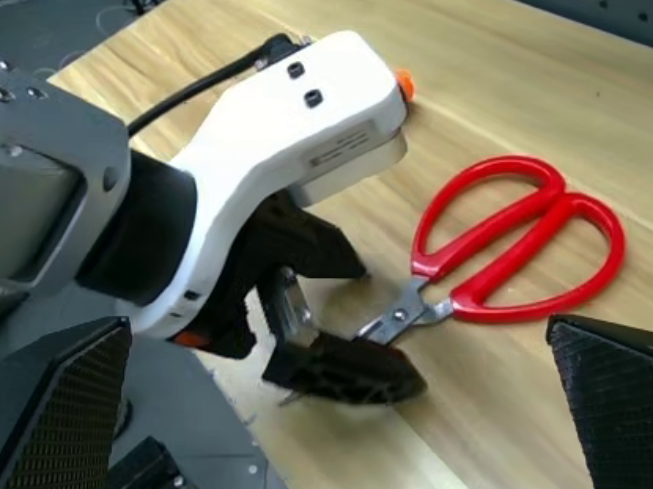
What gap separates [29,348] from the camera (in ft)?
0.257

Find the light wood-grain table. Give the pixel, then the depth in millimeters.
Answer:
(598, 106), 332 millimeters

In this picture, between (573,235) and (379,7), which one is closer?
(573,235)

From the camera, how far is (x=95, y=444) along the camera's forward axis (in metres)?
0.081

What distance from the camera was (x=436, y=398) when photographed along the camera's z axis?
0.843ft

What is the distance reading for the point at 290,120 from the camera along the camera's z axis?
0.185 m

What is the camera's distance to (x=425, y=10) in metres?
0.430

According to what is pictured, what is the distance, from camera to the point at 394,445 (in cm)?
24.9

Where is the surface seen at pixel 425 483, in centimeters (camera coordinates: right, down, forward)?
(3.8, 9.2, 23.7)

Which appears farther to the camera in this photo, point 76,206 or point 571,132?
point 571,132

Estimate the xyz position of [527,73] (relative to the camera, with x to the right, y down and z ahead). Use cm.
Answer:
(11.3, -9.6, 36.2)

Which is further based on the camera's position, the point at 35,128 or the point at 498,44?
the point at 498,44

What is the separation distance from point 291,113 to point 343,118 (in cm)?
1.7

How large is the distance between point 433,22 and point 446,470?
29.5 cm

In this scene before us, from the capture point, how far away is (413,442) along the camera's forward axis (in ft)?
0.813

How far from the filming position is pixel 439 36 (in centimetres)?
40.7

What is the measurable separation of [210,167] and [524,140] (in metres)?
0.198

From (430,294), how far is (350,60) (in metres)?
0.130
